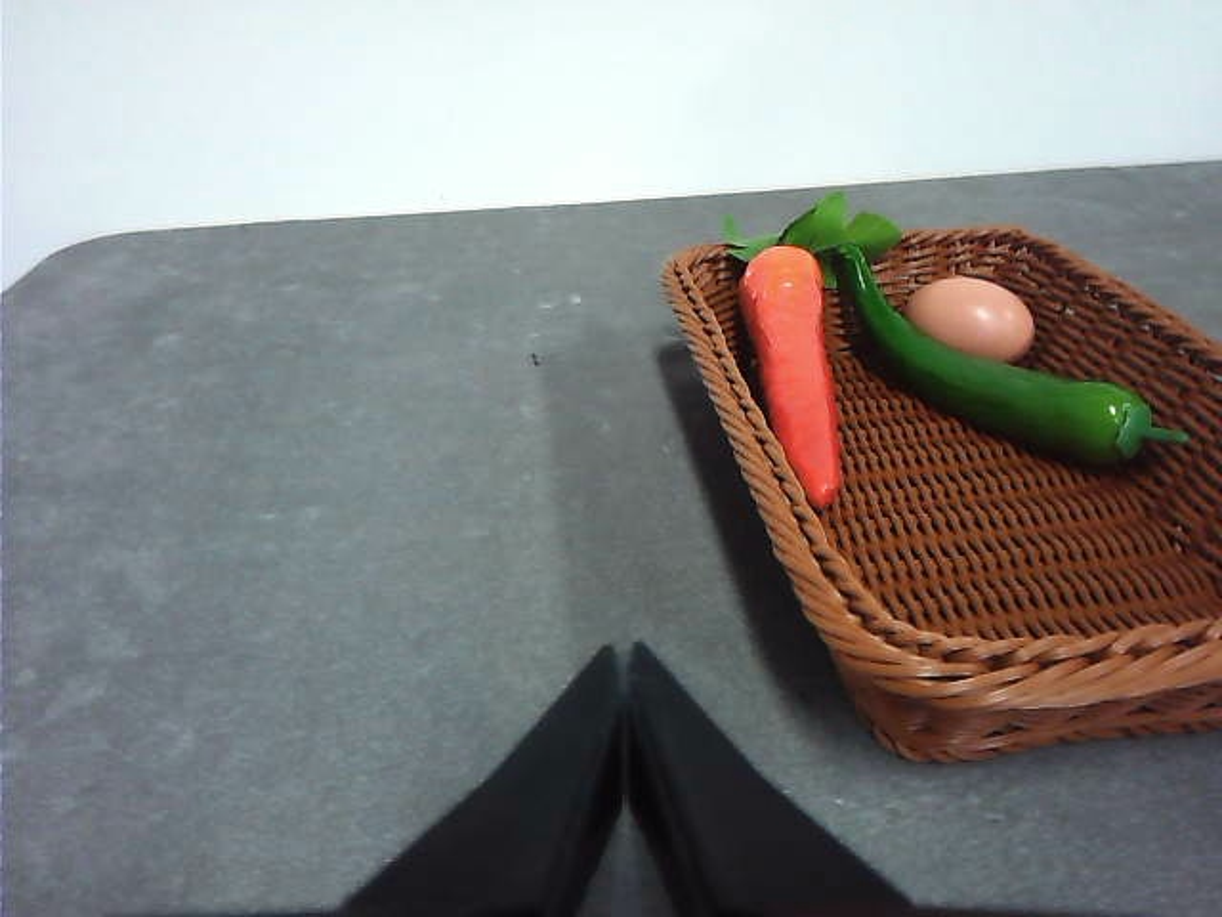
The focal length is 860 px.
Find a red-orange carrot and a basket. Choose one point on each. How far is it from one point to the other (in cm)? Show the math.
Red-orange carrot: pixel (783, 281), depth: about 39.5 cm
Basket: pixel (1007, 600), depth: about 29.3 cm
Gap across the image: about 14.0 cm
Depth gap = 39.5 - 29.3 = 10.2 cm
Total distance = sqrt(gap across the image^2 + depth gap^2) = sqrt(14.0^2 + 10.2^2) = 17.3 cm
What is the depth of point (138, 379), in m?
0.48
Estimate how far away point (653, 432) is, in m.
0.41
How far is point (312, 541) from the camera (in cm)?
35.0
